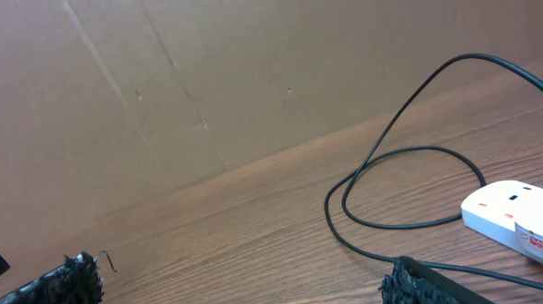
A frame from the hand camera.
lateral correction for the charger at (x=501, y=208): Right.
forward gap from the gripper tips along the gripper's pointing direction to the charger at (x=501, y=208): 6.0 inches.
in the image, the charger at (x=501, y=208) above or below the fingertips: Above.
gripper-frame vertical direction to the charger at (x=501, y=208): Down.
